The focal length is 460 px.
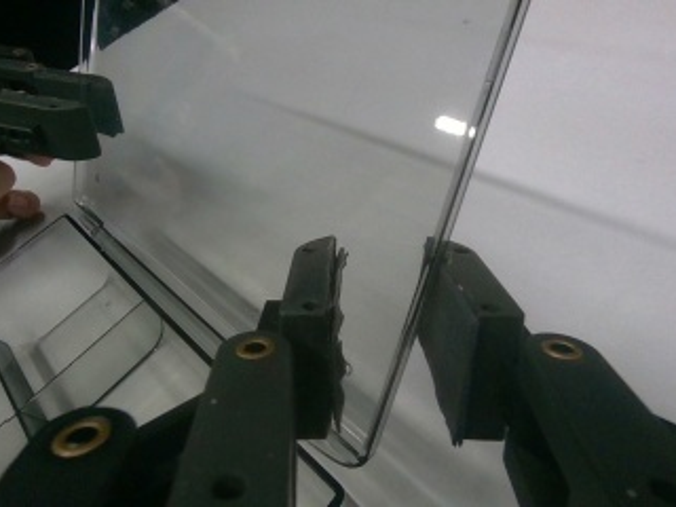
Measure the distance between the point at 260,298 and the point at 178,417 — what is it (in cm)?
14.1

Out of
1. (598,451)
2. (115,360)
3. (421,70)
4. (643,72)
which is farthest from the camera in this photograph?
(421,70)

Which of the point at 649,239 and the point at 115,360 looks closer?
the point at 649,239

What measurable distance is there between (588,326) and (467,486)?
6.9 cm

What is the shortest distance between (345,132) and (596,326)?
0.168 metres

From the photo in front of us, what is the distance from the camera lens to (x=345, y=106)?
11.20 inches

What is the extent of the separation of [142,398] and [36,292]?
11.1 cm

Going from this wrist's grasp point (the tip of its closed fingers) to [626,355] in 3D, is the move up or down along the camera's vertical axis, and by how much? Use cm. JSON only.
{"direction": "down", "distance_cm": 2.7}

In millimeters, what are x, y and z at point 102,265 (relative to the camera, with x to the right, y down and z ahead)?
(-128, 6, 247)

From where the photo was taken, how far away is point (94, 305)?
0.750ft

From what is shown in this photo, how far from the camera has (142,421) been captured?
17.8 cm

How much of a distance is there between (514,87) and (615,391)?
0.232m

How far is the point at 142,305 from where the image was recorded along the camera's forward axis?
0.719 ft

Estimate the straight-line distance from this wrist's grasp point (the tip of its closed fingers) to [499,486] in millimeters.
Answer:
78

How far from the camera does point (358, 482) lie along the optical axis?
0.478ft

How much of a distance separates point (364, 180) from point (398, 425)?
12.6cm

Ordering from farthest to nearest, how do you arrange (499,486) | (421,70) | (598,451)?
(421,70) → (499,486) → (598,451)

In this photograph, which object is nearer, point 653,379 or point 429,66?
point 653,379

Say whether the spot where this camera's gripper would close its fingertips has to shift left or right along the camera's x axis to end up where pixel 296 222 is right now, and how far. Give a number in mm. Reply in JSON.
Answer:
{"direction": "left", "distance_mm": 29}

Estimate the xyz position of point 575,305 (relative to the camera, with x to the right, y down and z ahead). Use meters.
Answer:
(0.086, 0.019, 0.165)

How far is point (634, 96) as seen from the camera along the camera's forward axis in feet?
0.740

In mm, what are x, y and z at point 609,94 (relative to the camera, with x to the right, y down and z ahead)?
(137, -81, 231)

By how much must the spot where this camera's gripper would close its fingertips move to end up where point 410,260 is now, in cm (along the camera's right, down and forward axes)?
(2.3, -0.3, 8.5)

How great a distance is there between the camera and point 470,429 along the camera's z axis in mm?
77

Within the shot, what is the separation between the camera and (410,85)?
28.0 centimetres

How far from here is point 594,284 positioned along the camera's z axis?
168 millimetres

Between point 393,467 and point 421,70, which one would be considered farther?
point 421,70
